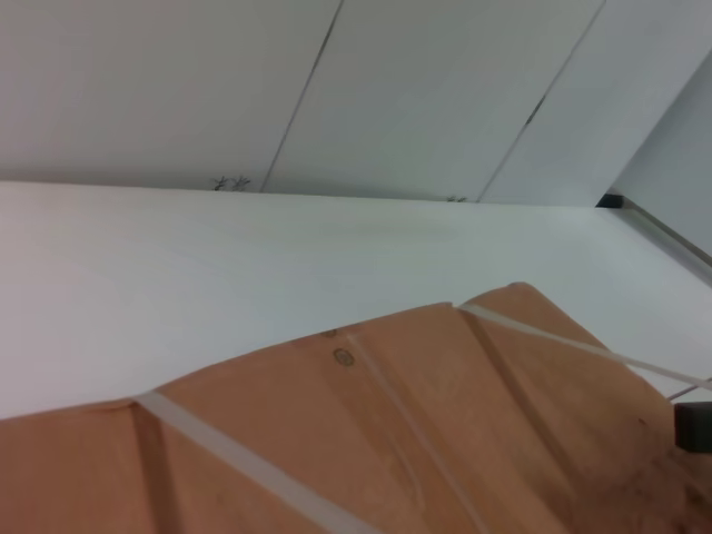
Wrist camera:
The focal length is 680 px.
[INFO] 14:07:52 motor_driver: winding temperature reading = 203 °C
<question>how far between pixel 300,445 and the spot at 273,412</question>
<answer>3.1 centimetres.</answer>
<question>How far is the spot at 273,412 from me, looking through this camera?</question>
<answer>45.7 centimetres.</answer>
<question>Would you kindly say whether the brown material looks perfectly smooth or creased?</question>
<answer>Creased</answer>
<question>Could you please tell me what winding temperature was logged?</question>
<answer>The logged winding temperature was 203 °C.</answer>
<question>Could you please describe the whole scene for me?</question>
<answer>A brown, fabric-like sheet with pale stripes and darker bands covers the lower part of the view. Behind it is a plain white surface, with pale panels separated by thin dark seams beyond. A small part of a dark object shows at the right edge.</answer>
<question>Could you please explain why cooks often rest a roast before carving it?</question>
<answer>Resting lets the juices settle and thicken, so less of them run out when the meat is cut.</answer>
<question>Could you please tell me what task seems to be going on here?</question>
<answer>Possibly handling a piece of fabric</answer>
